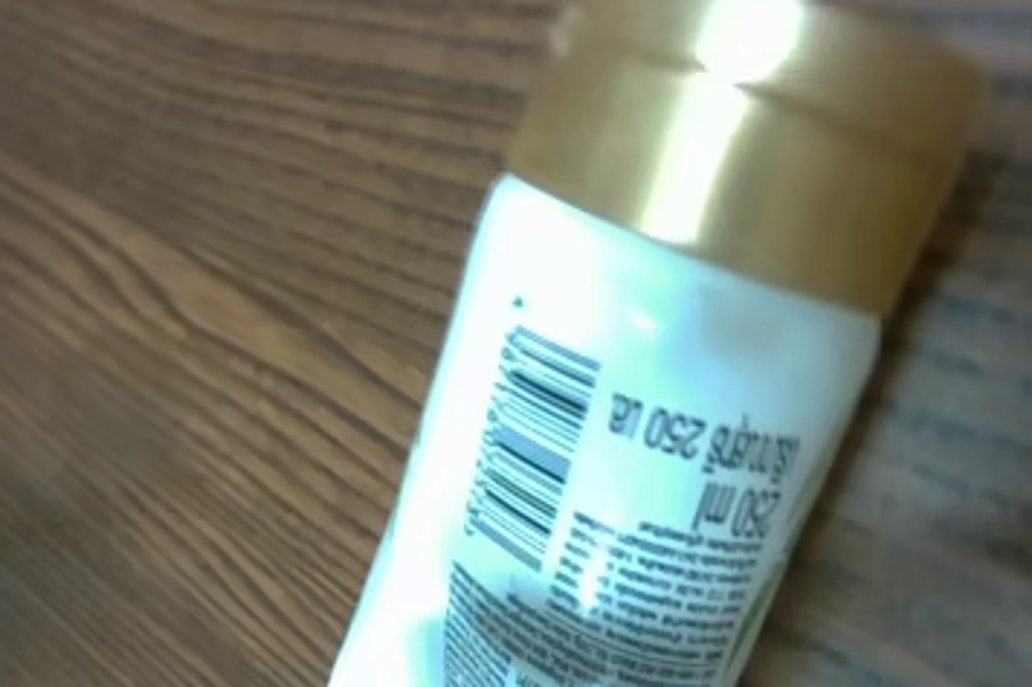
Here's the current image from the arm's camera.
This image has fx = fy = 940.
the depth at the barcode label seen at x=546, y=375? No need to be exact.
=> roughly 0.10 meters
